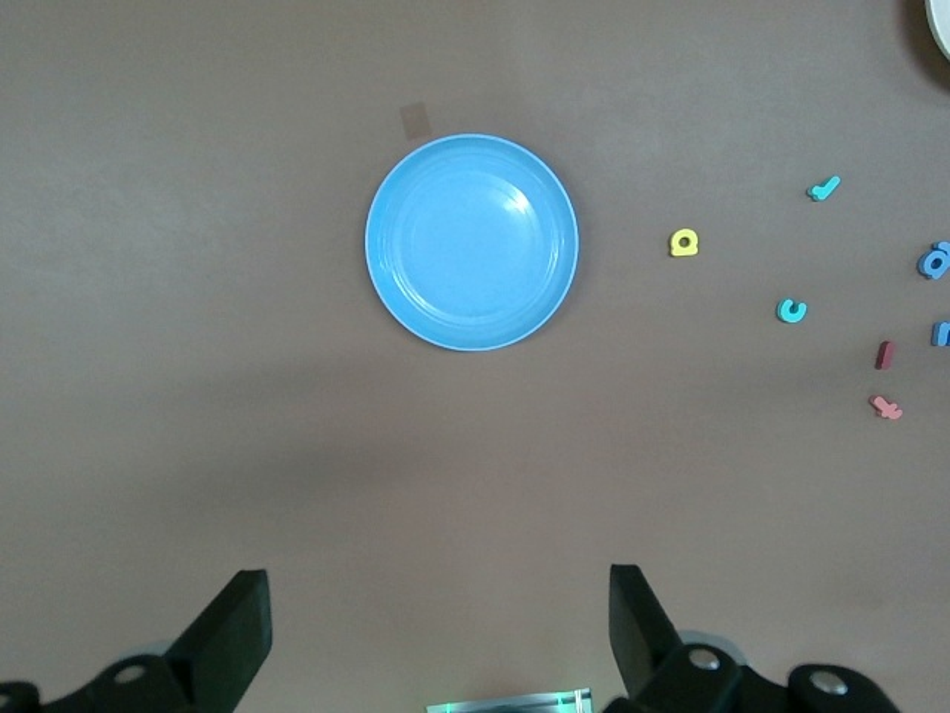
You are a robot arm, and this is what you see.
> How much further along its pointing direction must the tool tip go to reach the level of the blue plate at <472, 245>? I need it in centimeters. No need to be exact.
40
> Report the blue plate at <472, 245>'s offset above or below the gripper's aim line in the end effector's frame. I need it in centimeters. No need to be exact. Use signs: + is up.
14
